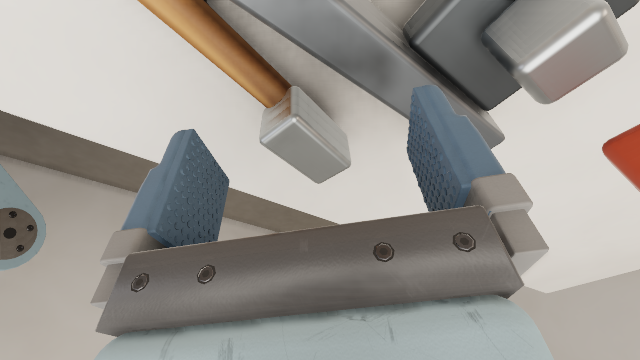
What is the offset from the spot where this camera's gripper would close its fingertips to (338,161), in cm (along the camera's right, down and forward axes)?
(1.9, 0.6, 6.6)

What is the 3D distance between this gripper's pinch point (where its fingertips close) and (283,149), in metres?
0.06

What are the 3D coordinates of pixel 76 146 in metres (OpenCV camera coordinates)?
(-1.098, -0.151, 1.222)

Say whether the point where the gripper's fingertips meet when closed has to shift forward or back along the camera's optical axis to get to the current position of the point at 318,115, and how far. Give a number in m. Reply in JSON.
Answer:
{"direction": "forward", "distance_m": 0.062}

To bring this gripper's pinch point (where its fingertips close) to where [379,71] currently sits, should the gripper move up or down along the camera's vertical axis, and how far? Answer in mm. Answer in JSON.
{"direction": "up", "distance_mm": 41}

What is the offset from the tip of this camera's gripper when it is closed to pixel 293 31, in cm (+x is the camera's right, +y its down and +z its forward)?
(-0.7, -5.3, 0.2)

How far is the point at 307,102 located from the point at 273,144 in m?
0.04

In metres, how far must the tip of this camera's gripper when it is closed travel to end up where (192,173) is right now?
0.05

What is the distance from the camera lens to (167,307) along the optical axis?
6.3 cm

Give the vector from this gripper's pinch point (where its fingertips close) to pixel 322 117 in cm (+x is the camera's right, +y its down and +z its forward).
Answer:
(0.8, -2.6, 6.6)

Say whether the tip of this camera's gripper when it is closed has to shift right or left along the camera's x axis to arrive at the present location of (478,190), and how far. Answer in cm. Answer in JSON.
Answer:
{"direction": "right", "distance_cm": 4.9}

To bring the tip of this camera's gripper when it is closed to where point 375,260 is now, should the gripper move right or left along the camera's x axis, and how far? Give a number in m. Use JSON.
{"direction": "right", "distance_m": 0.018}

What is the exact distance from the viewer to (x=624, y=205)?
0.38 m

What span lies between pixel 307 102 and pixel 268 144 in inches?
1.56

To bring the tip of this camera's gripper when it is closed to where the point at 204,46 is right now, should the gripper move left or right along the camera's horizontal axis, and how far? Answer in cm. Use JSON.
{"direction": "left", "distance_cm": 6.1}

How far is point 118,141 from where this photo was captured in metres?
0.25

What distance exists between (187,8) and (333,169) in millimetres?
130

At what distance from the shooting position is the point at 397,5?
17.5cm

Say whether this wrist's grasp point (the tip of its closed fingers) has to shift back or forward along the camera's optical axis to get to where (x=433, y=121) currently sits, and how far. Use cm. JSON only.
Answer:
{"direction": "back", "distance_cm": 3.4}

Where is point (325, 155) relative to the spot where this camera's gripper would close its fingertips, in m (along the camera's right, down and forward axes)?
(0.010, 0.002, 0.061)
